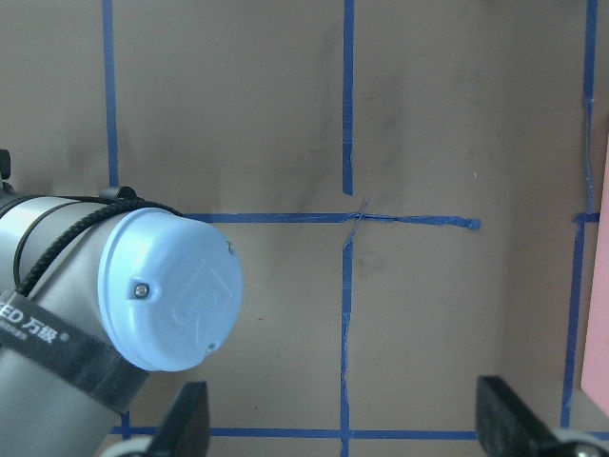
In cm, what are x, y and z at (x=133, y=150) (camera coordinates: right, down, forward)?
(-17.6, -8.1, 45.3)

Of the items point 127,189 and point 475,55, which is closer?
point 127,189

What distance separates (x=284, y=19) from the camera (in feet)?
1.415

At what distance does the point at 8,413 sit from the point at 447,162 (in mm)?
399

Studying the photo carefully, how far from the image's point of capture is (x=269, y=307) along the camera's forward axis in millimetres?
469

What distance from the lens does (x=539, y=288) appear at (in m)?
0.455

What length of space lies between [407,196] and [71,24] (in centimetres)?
37.9

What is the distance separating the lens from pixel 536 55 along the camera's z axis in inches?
16.80

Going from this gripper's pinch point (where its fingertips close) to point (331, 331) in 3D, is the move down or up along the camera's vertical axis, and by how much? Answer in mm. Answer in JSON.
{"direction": "down", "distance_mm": 51}

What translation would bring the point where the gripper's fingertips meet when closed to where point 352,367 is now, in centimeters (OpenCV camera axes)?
(3.8, 8.9, 31.4)

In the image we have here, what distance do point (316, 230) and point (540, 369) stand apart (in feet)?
0.915

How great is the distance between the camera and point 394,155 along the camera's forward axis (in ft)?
1.457

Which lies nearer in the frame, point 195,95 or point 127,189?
point 127,189

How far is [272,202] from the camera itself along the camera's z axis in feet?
1.491

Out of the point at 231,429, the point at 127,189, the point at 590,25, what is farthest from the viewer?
the point at 231,429

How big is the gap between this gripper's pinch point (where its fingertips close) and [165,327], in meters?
0.102

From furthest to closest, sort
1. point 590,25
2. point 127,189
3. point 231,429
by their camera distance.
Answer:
point 231,429, point 590,25, point 127,189

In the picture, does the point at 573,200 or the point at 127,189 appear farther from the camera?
the point at 573,200

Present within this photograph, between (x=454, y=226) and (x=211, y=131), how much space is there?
265 millimetres

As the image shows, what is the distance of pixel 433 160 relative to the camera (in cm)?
44.3

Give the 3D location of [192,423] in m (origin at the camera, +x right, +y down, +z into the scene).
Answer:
(-0.032, 0.055, 0.127)

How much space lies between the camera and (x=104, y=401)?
228 mm

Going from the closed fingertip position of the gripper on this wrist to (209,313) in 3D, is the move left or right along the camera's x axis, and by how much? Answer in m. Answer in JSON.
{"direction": "left", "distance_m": 0.064}

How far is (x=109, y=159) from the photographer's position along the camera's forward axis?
455 mm

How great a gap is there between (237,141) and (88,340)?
272mm

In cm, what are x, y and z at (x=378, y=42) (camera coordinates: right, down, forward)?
(7.1, -18.3, 43.1)

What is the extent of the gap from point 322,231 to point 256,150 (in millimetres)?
106
